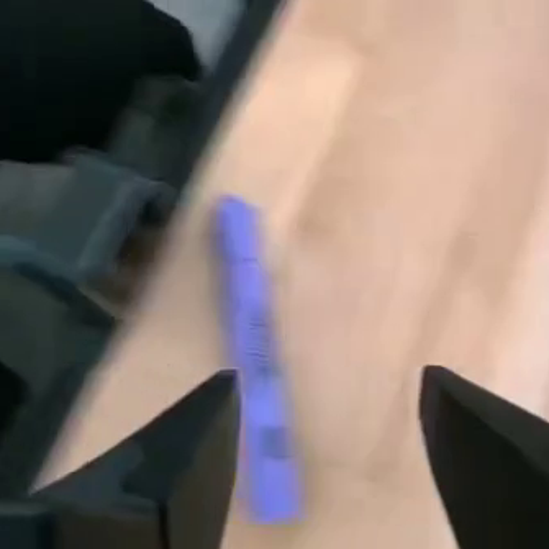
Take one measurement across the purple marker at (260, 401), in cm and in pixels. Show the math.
Real size: about 11.7 cm
Edge pixels: (234, 196), (276, 522)
Size in pixels = sqrt((276 - 234)^2 + (522 - 196)^2) = 329 px
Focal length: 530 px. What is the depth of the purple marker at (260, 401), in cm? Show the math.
Distance = focal length * real size / size in pixels = 530 * 11.7 / 329 = 18.8 cm
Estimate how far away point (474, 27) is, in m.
0.239
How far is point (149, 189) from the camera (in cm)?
16.3
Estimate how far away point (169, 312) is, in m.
0.200
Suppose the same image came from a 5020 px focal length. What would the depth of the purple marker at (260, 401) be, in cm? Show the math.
Distance = focal length * real size / size in pixels = 5020 * 11.7 / 329 = 178.5 cm
